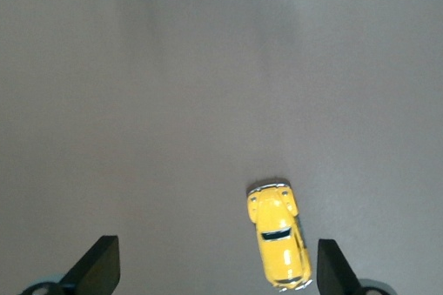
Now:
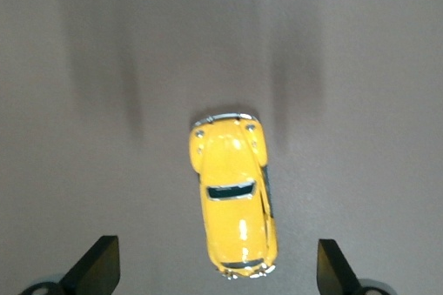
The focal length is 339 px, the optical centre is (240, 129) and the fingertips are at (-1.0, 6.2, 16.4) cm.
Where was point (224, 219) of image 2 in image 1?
[274, 252]
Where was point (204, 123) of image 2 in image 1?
[255, 191]
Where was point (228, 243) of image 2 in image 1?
[278, 267]
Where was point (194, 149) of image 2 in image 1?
[251, 209]
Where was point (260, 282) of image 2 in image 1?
[303, 292]
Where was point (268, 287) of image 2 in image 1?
out of view
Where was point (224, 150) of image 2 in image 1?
[270, 208]
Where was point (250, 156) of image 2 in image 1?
[286, 211]
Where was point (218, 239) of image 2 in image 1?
[271, 265]
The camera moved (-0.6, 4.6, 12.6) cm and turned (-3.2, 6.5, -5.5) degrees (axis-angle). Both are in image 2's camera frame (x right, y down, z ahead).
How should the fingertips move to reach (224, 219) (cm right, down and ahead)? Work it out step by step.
In image 1: (274, 252)
Lens distortion: small, but the parallax is too slight for a reliable depth
Estimated depth ≈ 20.0 cm
Right of the camera = (x - centre x) · depth / focal length = (224 - 240) · 20.0 / 339 = -0.9 cm
Down from the camera = (y - centre y) · depth / focal length = (219 - 129) · 20.0 / 339 = 5.3 cm
Offset = (right, down, depth) - fingertips = (-0.9, 5.3, 20.0) - (-1.0, 6.2, 16.4) = (0.1, -0.9, 3.6) cm
Between the fingers? no
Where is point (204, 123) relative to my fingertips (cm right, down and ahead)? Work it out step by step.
In image 1: (255, 191)
Lens distortion: small
Without the rotation = (255, 191) rotated by (3.2, -6.5, 5.5) degrees = (212, 171)
Parallax in y = 171 - 123 = 48 px
Pixels from centre = 171 - 129 = 42 px
Depth = (focal length · move down - pixels from centre · move ahead) / parallax = (339 · 4.6 - 42 · 12.6) / 48 = (1559.4 - 529.2) / 48 = 1030.2 / 48 = 21.5 cm
Right of the camera = (x - centre x) · depth / focal length = (204 - 240) · 21.5 / 339 = -2.3 cm
Down from the camera = (y - centre y) · depth / focal length = (123 - 129) · 21.5 / 339 = -0.4 cm
Offset = (right, down, depth) - fingertips = (-2.3, -0.4, 21.5) - (-1.0, 6.2, 16.4) = (-1.3, -6.6, 5.1) cm
Between the fingers? no
